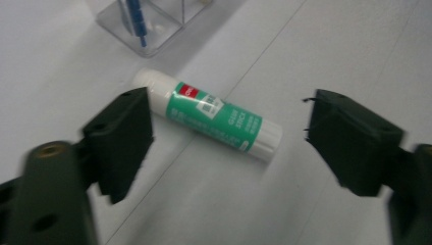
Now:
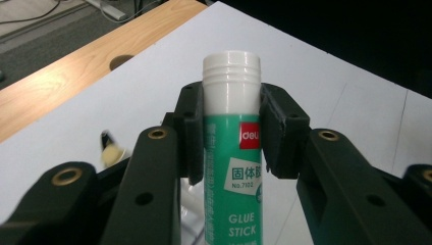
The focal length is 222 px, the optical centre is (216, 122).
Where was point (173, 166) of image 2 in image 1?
on the gripper
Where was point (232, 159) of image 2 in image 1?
moved
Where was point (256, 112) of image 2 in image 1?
moved
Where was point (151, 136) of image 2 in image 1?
on the gripper
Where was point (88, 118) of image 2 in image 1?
out of view
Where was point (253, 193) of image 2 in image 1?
moved
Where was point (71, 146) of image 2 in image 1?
out of view
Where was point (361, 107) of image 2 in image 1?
out of view
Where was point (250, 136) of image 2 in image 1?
moved
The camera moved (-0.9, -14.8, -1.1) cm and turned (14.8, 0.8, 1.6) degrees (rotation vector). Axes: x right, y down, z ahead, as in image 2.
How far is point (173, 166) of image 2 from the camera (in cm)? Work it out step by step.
Same point in image 1: it moves with the camera, so can't triangulate
Depth by eye ~ 6.4 cm
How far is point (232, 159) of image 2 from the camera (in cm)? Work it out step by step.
Same point in image 1: it moved, so can't triangulate
Depth by eye ~ 9.6 cm
